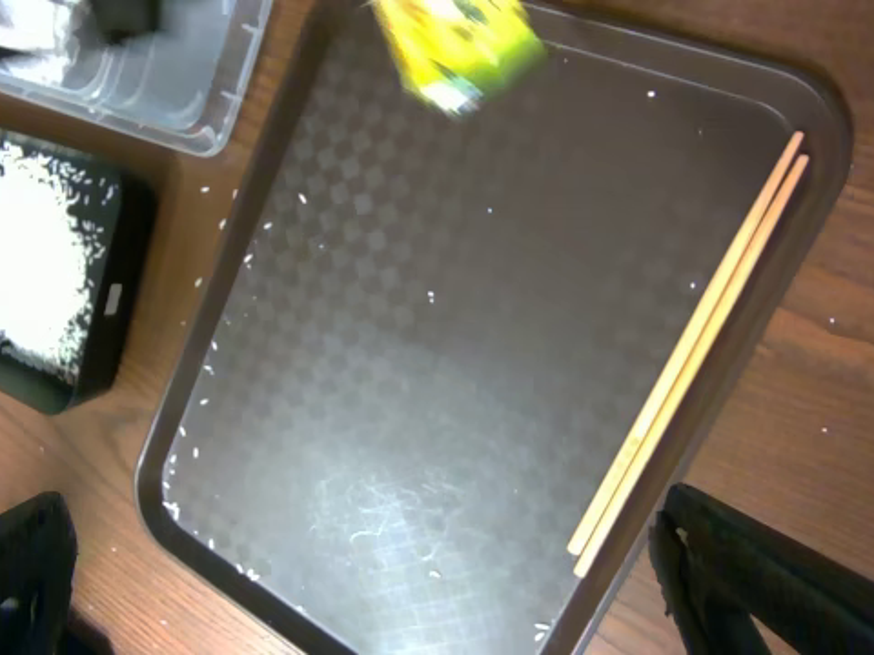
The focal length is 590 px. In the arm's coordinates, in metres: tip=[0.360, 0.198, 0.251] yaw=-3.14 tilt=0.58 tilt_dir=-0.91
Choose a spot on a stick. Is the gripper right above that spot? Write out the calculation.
Stick: at (700, 317)
Spot straight below the gripper: (522, 395)
Gap right in the picture ≈ 0.089 m
Gap up in the picture ≈ 0.044 m
Picture right, in the arm's axes = (cos(yaw), sin(yaw)) = (cos(-3.14), sin(-3.14)) = (-1.000, -0.002)
Picture up, in the arm's axes = (-sin(yaw), cos(yaw)) = (0.002, -1.000)
Move = gap right * picture right + gap up * picture up = 0.089 * (-1.000, -0.002) + 0.044 * (0.002, -1.000) = (-0.089, -0.044) m
New position = tip + move = (0.360, 0.198) + (-0.089, -0.044) = (0.271, 0.154) m
Distance to move = sqrt((-0.089)^2 + (-0.044)^2) = 0.099 m
Lined up (within 0.02 m)? 0.099 >= 0.02, so no
